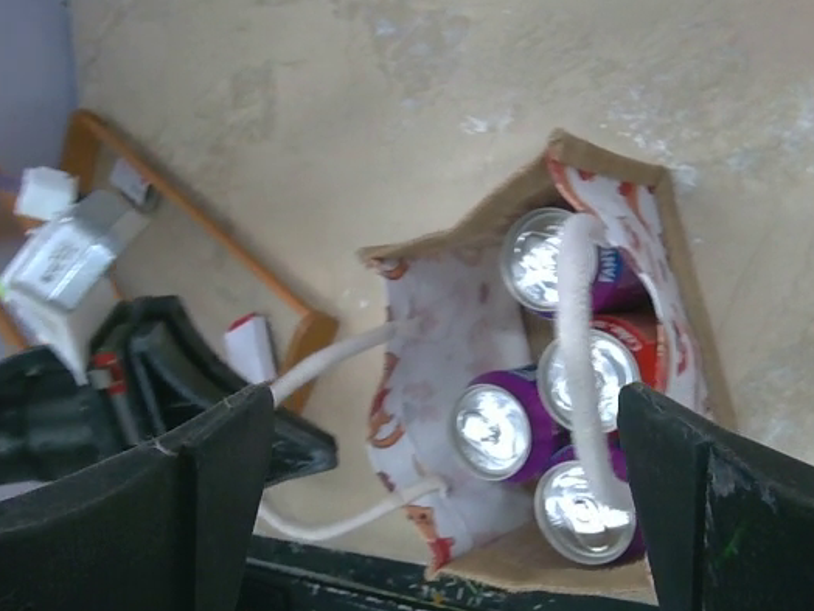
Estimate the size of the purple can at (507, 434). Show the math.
Physical span ≈ 6.1 cm
Edge pixels: (481, 377), (528, 479)
Apparent span = √((528 − 481)² + (479 − 377)²) = 112 px
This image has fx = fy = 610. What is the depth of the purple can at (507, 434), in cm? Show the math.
Distance = focal length × physical span ÷ apparent span = 610 × 6.1 ÷ 112 = 33.2 cm
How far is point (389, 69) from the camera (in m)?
0.517
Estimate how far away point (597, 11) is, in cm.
41.3
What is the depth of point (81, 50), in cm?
81.0
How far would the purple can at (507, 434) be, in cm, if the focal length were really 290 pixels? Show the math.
Distance = focal length × physical span ÷ apparent span = 290 × 6.1 ÷ 112 = 15.8 cm
